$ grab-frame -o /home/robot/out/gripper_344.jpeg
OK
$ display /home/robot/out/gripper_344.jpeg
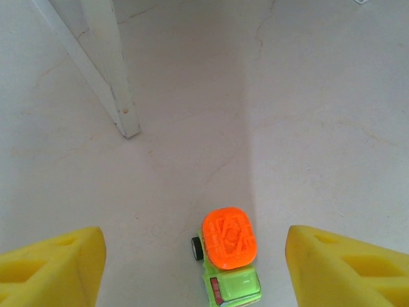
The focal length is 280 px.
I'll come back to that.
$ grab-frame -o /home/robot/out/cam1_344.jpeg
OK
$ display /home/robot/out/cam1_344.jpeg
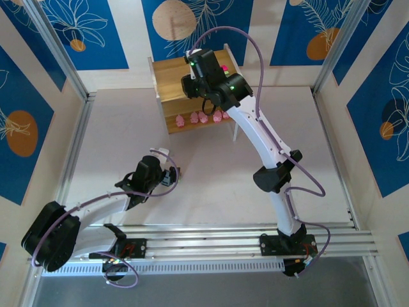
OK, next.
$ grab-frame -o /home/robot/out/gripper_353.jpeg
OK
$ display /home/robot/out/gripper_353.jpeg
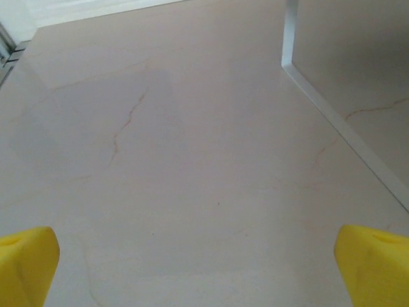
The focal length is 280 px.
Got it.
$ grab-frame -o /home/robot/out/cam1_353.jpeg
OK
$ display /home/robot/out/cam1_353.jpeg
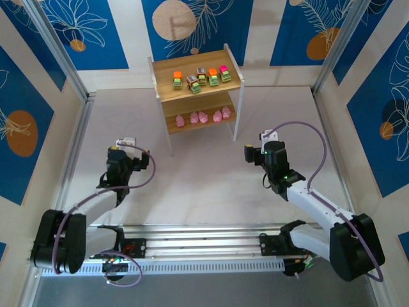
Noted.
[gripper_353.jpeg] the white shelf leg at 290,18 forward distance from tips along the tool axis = 22.1 cm
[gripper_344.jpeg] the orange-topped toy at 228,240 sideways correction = 1.7 cm right
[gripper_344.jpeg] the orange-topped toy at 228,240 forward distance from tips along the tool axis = 3.2 cm
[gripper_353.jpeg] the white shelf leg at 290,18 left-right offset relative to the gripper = 9.3 cm right
